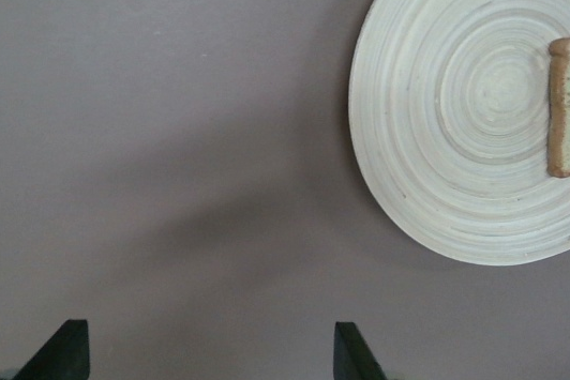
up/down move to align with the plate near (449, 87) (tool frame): 11.7 cm up
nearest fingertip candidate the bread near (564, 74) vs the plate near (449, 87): the plate
